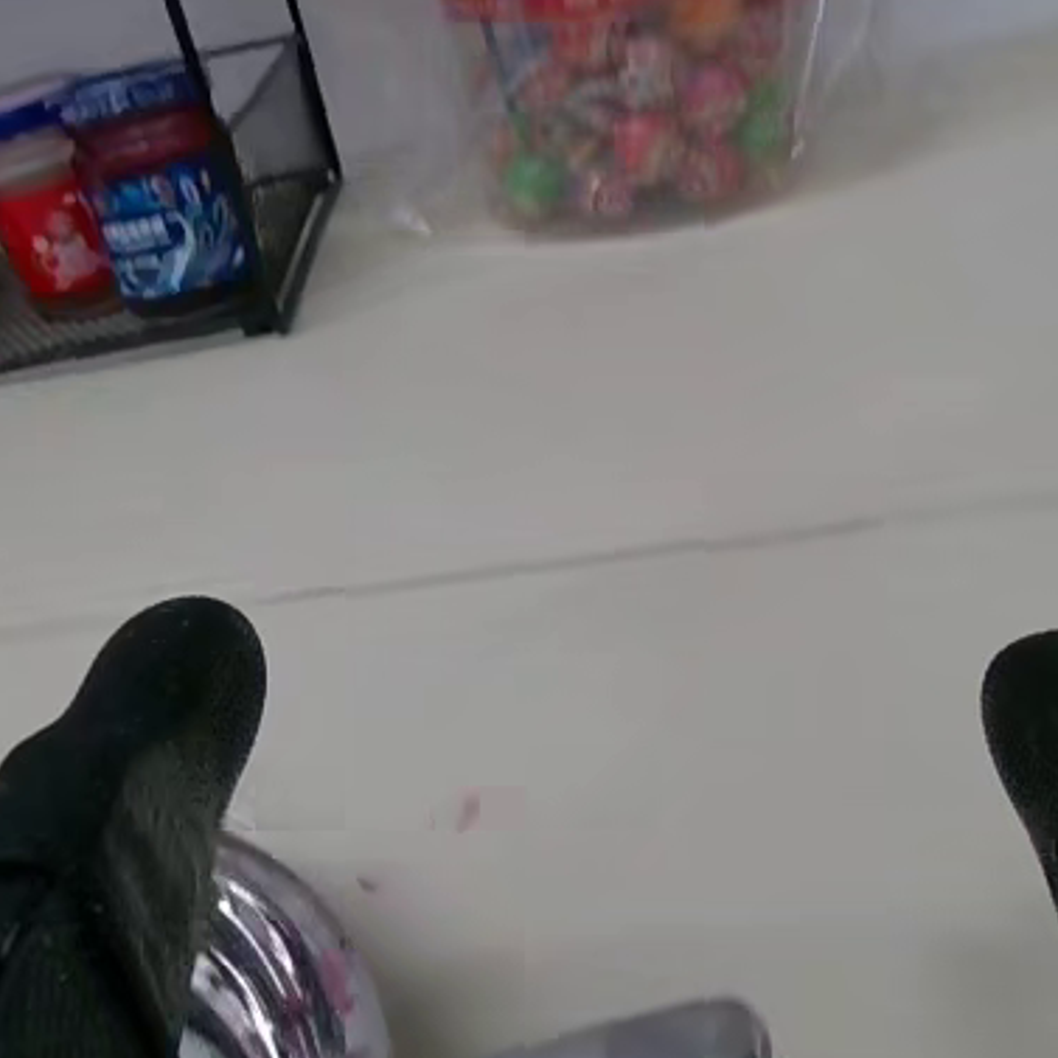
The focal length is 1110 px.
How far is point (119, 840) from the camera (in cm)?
7.2
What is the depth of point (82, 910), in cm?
6.8
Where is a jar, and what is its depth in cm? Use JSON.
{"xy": [141, 122], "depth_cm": 38.1}
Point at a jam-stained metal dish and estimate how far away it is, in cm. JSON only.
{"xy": [284, 1042], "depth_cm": 14.6}
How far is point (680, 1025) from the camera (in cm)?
12.7
